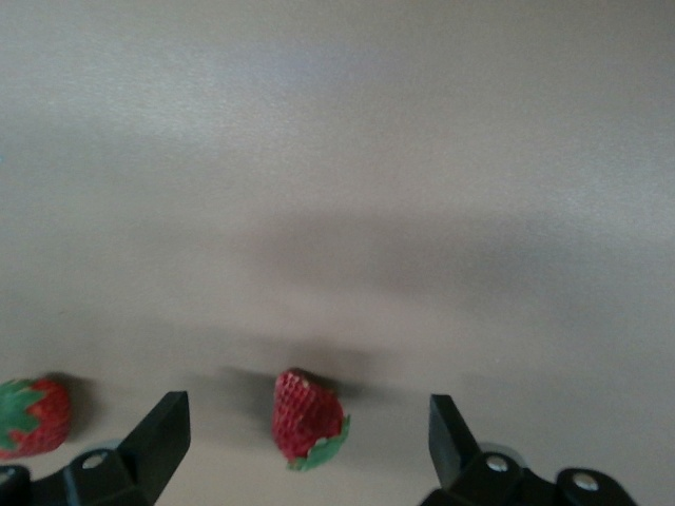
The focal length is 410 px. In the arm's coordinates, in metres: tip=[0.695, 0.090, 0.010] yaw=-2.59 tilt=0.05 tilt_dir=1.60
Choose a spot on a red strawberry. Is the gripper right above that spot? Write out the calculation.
Red strawberry: at (34, 406)
Where the gripper would land: (313, 403)
Error right in the picture ≈ -0.110 m
Error up in the picture ≈ 0.002 m
Picture right, in the arm's axes = (cos(yaw), sin(yaw)) = (cos(-2.59), sin(-2.59)) = (-0.852, -0.524)
Picture up, in the arm's axes = (-sin(yaw), cos(yaw)) = (0.524, -0.852)
Move = error right × picture right + error up × picture up = -0.110 × (-0.852, -0.524) + 0.002 × (0.524, -0.852) = (0.095, 0.056) m
New position = tip + move = (0.695, 0.090) + (0.095, 0.056) = (0.790, 0.146) m
Distance to move = √(0.095² + 0.056²) = 0.110 m
Lined up (within 0.02 m)? 0.110 ≥ 0.02, so no
